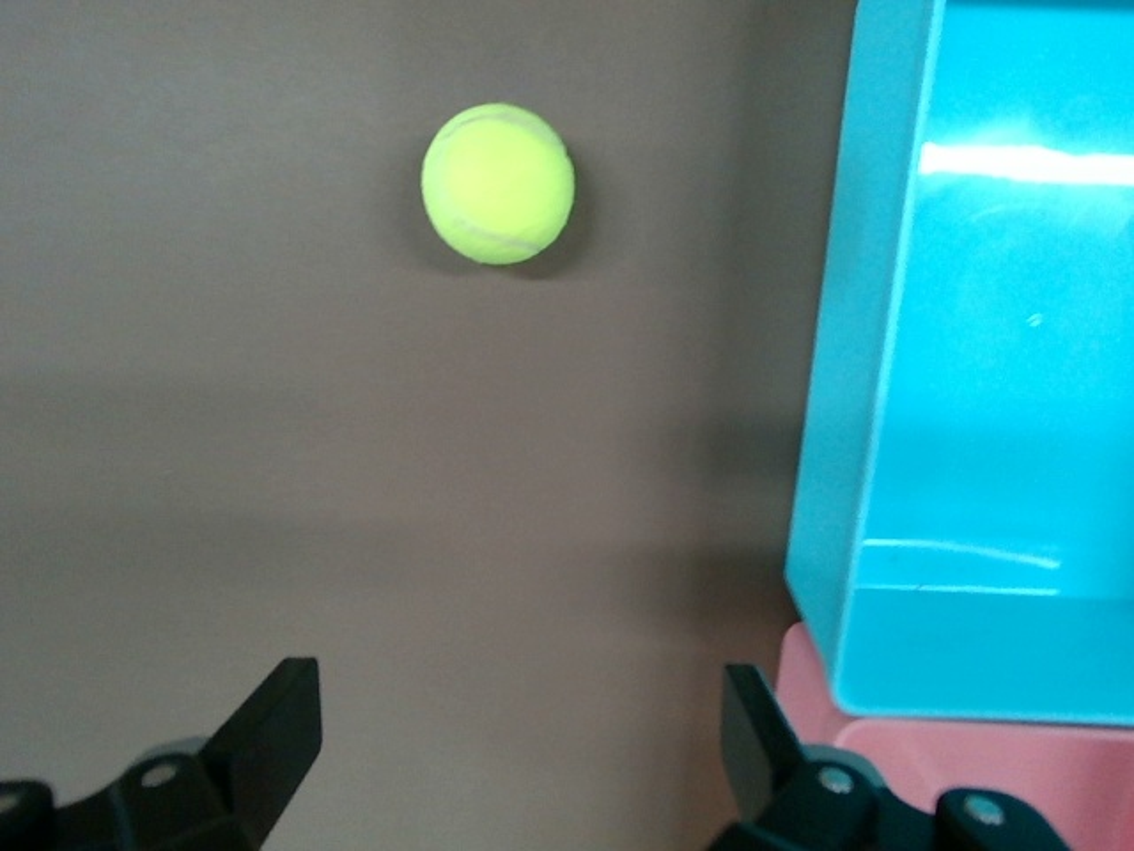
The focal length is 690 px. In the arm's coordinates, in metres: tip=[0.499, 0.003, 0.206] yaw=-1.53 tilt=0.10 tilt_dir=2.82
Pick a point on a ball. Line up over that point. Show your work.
Ball: pixel (500, 185)
Spot straight below the gripper: (561, 454)
Error right in the picture ≈ -0.022 m
Error up in the picture ≈ 0.132 m
Picture right, in the arm's axes = (cos(yaw), sin(yaw)) = (cos(-1.53), sin(-1.53)) = (0.041, -0.999)
Picture up, in the arm's axes = (-sin(yaw), cos(yaw)) = (0.999, 0.041)
Move = error right · picture right + error up · picture up = -0.022 · (0.041, -0.999) + 0.132 · (0.999, 0.041) = (0.131, 0.027) m
Target = tip + move = (0.499, 0.003) + (0.131, 0.027) = (0.630, 0.030) m
Length of the move = √(0.131² + 0.027²) = 0.134 m
Lined up before the move (within 0.02 m)? 0.134 ≥ 0.02, so no
